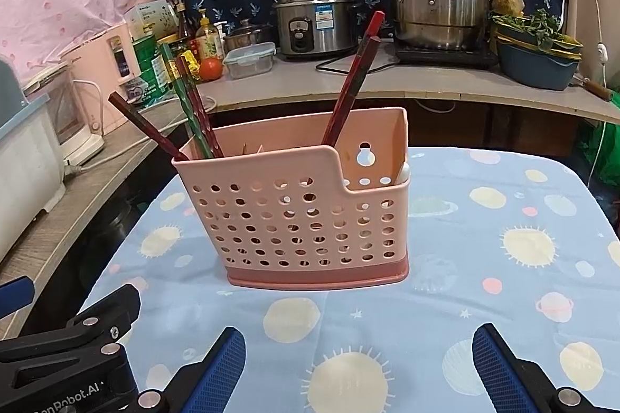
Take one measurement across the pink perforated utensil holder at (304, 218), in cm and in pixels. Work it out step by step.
Actual size ~ 15.9 cm
Edge pixels: (288, 116), (301, 289)
Apparent size = sqrt((301 - 288)**2 + (289 - 116)**2) = 173 px
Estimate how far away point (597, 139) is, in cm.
73.3
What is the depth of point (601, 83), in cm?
69.2
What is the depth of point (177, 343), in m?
0.270
